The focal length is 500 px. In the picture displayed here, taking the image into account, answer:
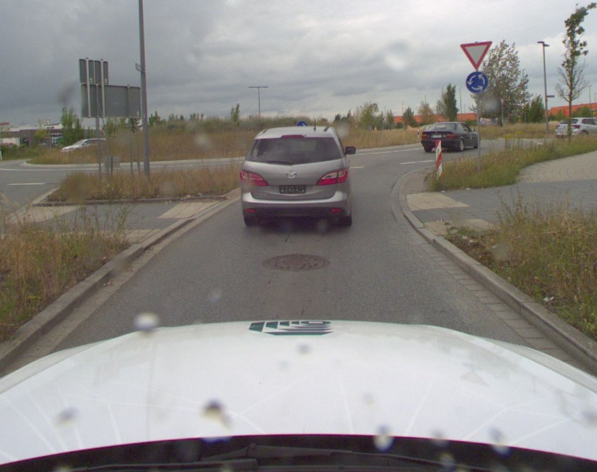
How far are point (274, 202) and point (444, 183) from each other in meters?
5.53

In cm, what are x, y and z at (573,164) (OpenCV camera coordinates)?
(792, -205, 1449)

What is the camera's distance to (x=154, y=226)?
807 centimetres

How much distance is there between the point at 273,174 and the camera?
724cm

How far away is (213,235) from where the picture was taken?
7.58 metres

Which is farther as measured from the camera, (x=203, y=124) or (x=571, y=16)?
(x=203, y=124)

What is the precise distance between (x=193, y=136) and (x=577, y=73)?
754 inches

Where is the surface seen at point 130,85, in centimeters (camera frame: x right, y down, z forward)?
(-482, -421, 1356)

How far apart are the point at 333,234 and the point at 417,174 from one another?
313 inches

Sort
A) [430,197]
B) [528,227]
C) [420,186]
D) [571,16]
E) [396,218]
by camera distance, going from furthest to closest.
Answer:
1. [571,16]
2. [420,186]
3. [430,197]
4. [396,218]
5. [528,227]

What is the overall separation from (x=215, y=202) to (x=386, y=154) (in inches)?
504

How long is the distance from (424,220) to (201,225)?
3.62 m

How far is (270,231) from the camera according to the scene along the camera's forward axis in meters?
7.62

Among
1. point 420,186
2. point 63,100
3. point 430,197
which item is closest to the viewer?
point 430,197

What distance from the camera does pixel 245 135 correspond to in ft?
90.4

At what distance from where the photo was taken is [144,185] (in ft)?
38.6

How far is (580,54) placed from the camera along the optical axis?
68.2 feet

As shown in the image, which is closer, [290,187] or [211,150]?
[290,187]

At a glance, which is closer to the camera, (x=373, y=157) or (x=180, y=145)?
(x=373, y=157)

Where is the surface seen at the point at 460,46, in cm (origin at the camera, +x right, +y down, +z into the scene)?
(446, -509, 1306)

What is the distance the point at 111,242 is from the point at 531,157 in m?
13.5

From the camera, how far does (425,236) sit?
7132 mm

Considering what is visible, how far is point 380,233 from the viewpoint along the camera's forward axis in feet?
24.2
